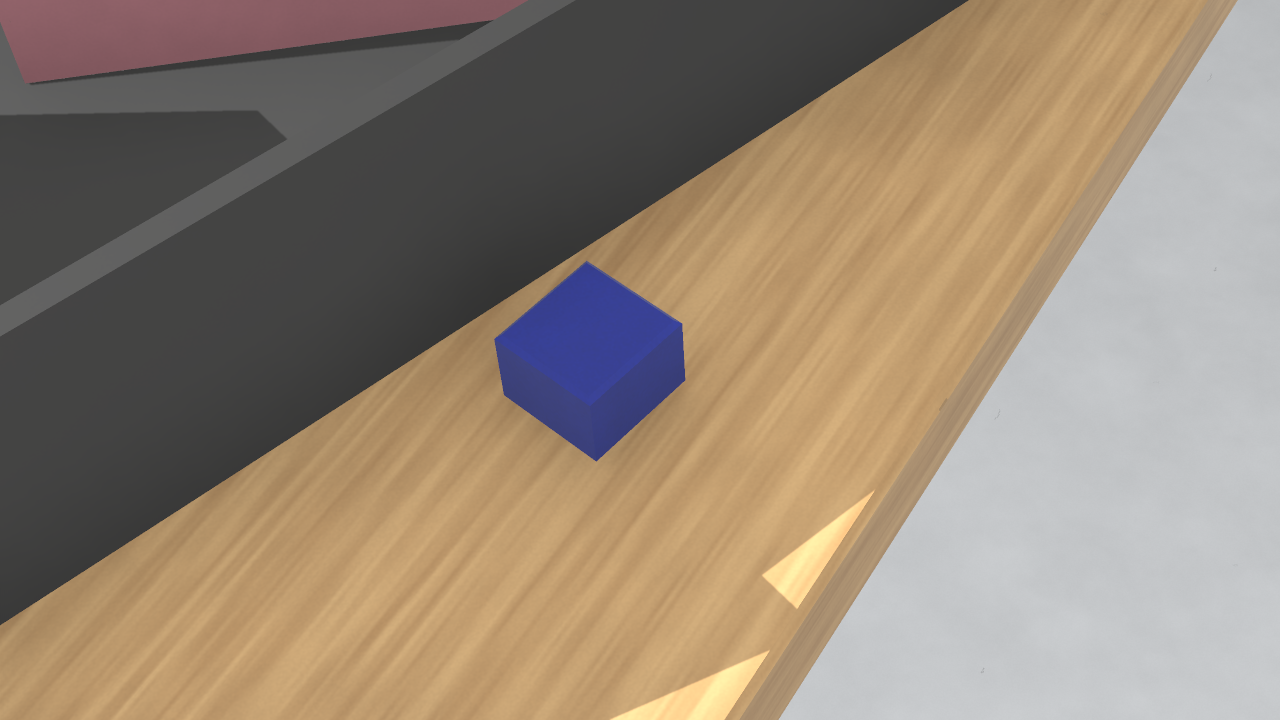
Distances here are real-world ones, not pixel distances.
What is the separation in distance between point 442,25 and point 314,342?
126mm

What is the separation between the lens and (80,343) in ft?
1.24

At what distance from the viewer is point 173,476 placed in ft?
1.38

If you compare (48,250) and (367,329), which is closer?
(367,329)

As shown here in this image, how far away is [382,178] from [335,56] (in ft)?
0.38

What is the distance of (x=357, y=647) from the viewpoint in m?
0.41

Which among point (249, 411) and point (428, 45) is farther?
point (428, 45)

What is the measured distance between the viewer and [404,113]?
0.40m

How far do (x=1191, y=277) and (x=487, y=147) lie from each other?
2.985 ft

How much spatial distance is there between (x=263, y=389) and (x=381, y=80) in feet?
0.38

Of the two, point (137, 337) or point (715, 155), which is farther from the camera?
point (715, 155)

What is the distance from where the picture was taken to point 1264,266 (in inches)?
49.25

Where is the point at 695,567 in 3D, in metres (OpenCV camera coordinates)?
(0.012, 0.044, 0.413)

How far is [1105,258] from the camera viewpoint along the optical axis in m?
1.26

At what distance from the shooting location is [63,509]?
1.325 ft

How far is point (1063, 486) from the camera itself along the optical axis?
3.785 feet

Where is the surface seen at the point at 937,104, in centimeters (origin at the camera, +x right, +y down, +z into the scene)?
(7.5, -6.5, 49.5)
